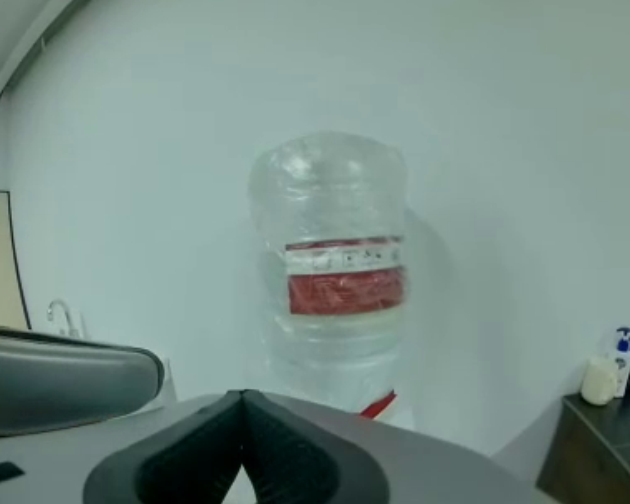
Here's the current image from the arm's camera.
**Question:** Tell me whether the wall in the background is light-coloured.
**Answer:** Yes, it is.

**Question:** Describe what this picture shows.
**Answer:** A large clear plastic-wrapped container with a red and white label stands in front of a pale wall, with dark gripper parts in the foreground, a faucet at the left and small bottles on a dark surface at the right.

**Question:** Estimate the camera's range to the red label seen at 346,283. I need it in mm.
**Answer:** It's roughly 342 mm from the lens.

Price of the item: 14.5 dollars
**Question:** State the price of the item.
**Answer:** The price of the item is 14.5 dollars.

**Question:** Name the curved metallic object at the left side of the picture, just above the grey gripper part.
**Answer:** It is a faucet.

